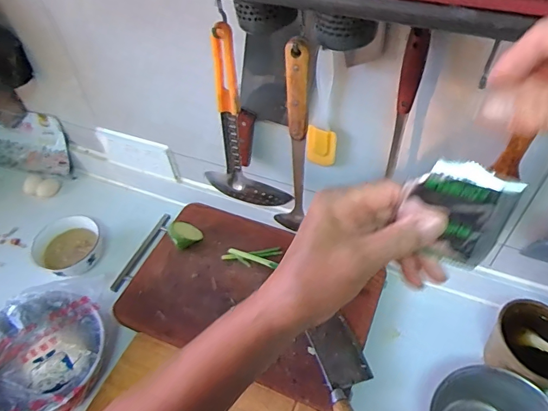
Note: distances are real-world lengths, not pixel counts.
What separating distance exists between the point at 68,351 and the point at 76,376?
4.1 centimetres

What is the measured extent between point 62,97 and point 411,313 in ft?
2.694

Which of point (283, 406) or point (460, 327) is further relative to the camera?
point (460, 327)

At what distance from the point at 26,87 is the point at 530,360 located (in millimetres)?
1032

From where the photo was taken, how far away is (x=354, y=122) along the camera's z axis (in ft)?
2.052

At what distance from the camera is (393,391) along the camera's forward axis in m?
0.700

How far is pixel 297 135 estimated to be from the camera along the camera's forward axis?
519mm

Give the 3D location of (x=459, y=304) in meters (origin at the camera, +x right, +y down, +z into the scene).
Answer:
(0.343, 0.182, 0.790)

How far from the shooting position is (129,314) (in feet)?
2.503

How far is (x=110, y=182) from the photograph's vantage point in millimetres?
1030

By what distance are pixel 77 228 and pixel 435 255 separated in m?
0.755

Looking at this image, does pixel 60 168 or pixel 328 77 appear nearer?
pixel 328 77

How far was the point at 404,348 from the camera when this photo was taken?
2.425ft

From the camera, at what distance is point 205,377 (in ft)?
1.040

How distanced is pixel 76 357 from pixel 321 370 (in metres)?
0.391

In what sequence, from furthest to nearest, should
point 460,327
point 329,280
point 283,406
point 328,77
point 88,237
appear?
point 88,237
point 460,327
point 283,406
point 328,77
point 329,280

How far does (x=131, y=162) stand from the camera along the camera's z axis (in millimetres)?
952

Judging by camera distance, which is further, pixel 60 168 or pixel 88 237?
pixel 60 168

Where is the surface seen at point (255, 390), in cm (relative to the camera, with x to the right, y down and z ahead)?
(-2.9, 29.4, 67.8)

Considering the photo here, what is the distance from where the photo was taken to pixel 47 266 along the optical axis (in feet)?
2.729

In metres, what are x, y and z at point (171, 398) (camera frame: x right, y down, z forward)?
(-0.078, 0.146, 0.323)

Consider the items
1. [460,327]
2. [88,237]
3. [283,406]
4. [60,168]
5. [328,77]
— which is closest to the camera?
[328,77]

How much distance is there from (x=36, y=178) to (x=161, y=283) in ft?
1.487
